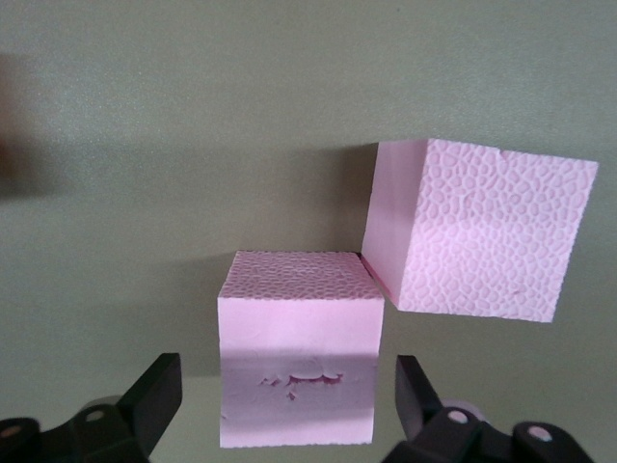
**Question:** Operator question: is the pink block at (472, 224) on the right of the gripper? Answer yes or no.
**Answer:** yes

